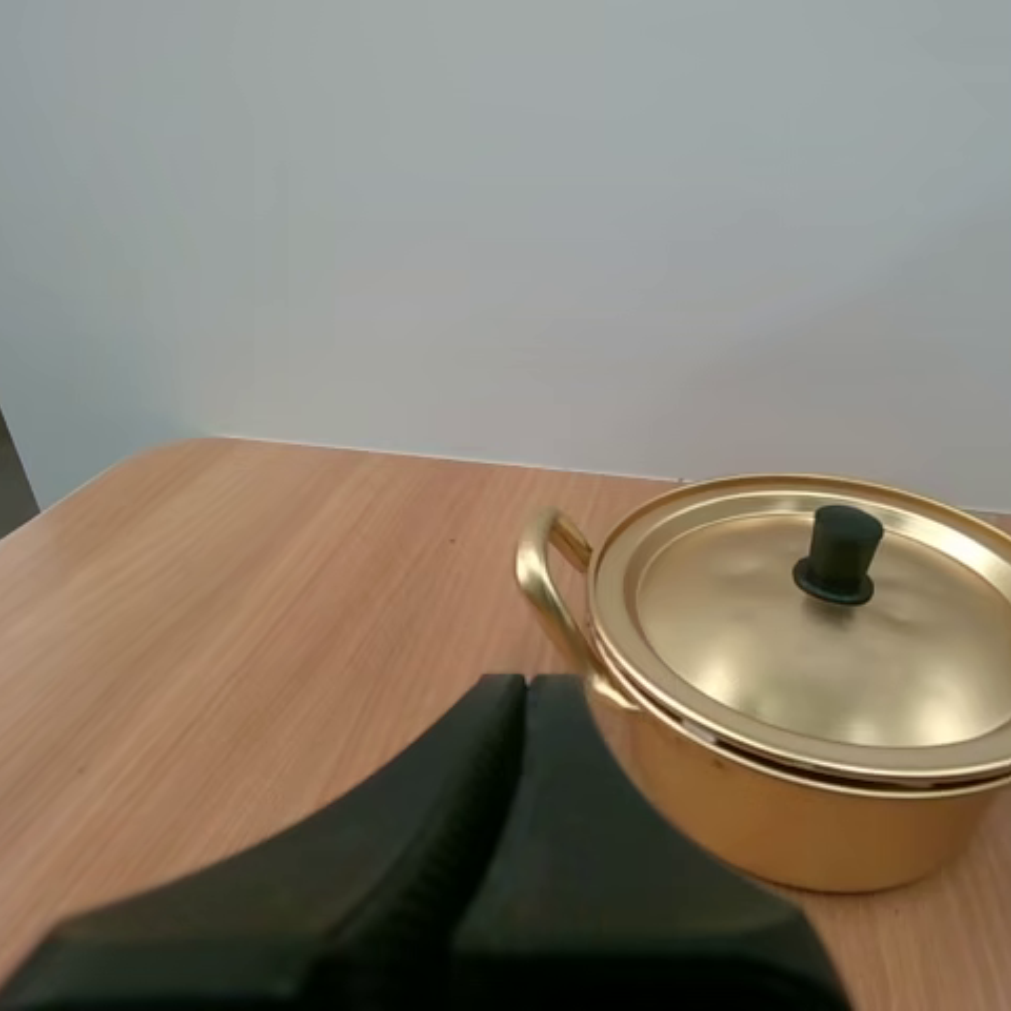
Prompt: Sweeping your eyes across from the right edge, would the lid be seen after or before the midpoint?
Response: Before

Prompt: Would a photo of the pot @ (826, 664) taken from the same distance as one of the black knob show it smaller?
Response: No

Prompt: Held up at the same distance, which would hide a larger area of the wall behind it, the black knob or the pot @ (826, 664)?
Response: The pot

